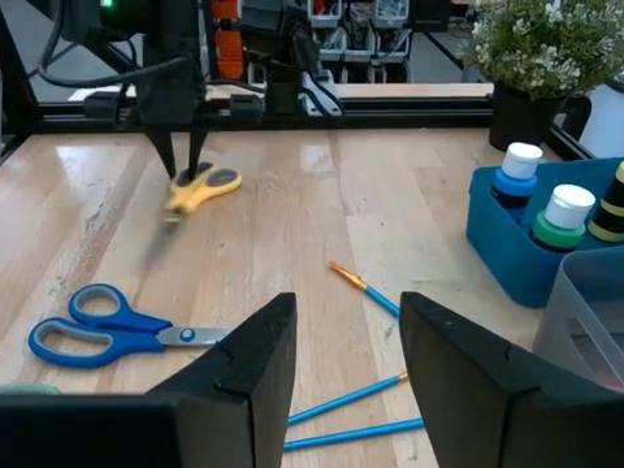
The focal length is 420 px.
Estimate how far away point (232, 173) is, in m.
0.504
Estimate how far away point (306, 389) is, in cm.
29.0
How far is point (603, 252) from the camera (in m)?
0.289
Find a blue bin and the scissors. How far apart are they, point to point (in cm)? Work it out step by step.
Blue bin: at (521, 264), depth ≈ 33.0 cm
Scissors: at (216, 181), depth ≈ 48.7 cm
Gap in the image plane ≈ 28.7 cm
Depth gap = 48.7 − 33.0 = 15.7 cm
Total distance = √(gap in the image plane² + depth gap²) = √(28.7² + 15.7²) = 32.7 cm
